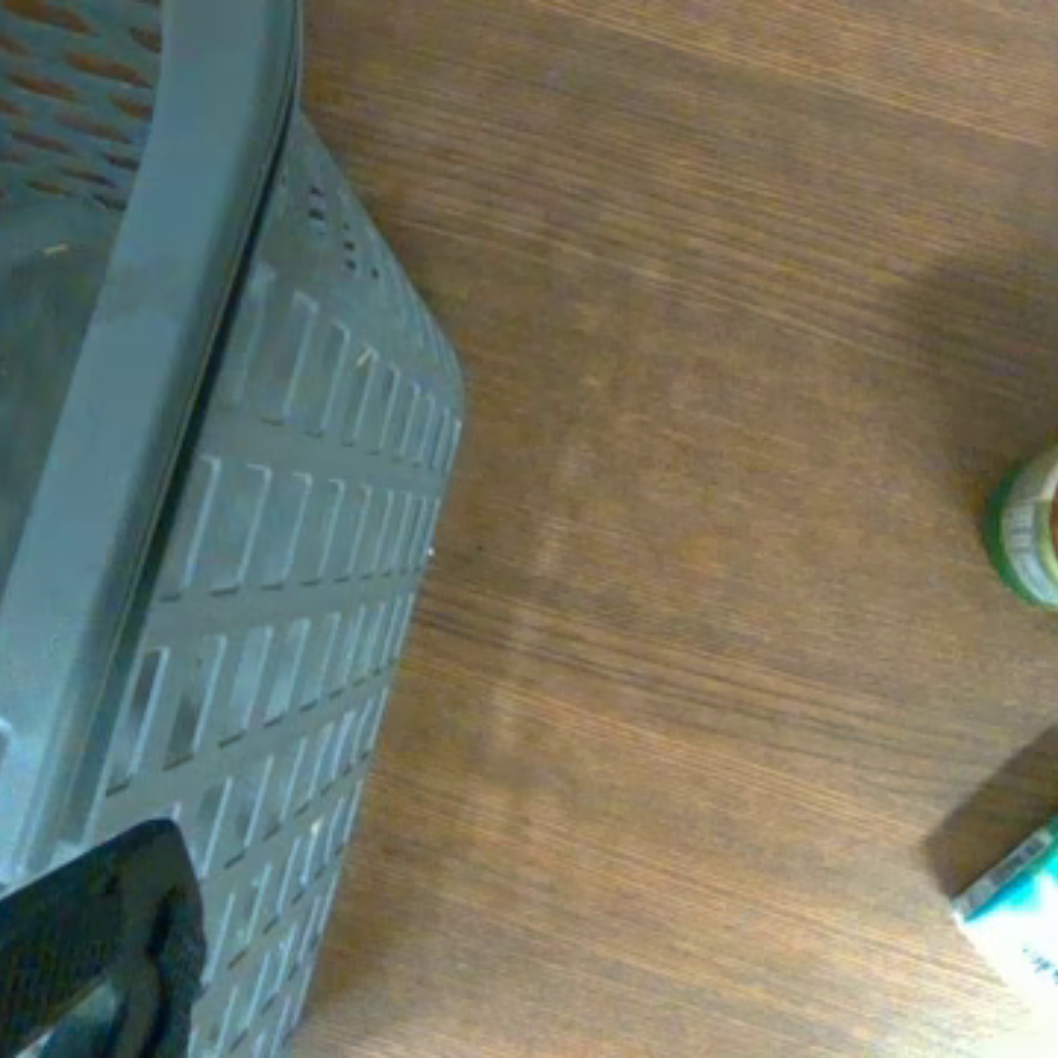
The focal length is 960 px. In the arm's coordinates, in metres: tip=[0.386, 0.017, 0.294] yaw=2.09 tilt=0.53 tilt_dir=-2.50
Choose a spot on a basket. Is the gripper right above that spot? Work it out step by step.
Basket: at (98, 377)
Spot straight below the gripper: (719, 662)
Gap right in the image ≈ -0.079 m
Gap up in the image ≈ 0.055 m
Image right, in the arm's axes = (cos(yaw), sin(yaw)) = (cos(2.09), sin(2.09)) = (-0.496, 0.868)
Image up, in the arm's axes = (-sin(yaw), cos(yaw)) = (-0.868, -0.496)
Move = gap right × image right + gap up × image up = -0.079 × (-0.496, 0.868) + 0.055 × (-0.868, -0.496) = (-0.009, -0.096) m
New position = tip + move = (0.386, 0.017) + (-0.009, -0.096) = (0.377, -0.079) m
Distance to move = √((-0.009)² + (-0.096)²) = 0.096 m
Lined up (within 0.02 m)? 0.096 ≥ 0.02, so no
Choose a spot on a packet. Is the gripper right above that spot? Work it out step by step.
Packet: at (1044, 912)
Spot straight below the gripper: (719, 662)
Gap right in the image ≈ 0.124 m
Gap up in the image ≈ -0.090 m
Image right, in the arm's axes = (cos(yaw), sin(yaw)) = (cos(2.09), sin(2.09)) = (-0.496, 0.868)
Image up, in the arm's axes = (-sin(yaw), cos(yaw)) = (-0.868, -0.496)
Move = gap right × image right + gap up × image up = 0.124 × (-0.496, 0.868) + (-0.090) × (-0.868, -0.496) = (0.017, 0.152) m
New position = tip + move = (0.386, 0.017) + (0.017, 0.152) = (0.403, 0.169) m
Distance to move = √(0.017² + 0.152²) = 0.153 m
Lined up (within 0.02 m)? 0.153 ≥ 0.02, so no
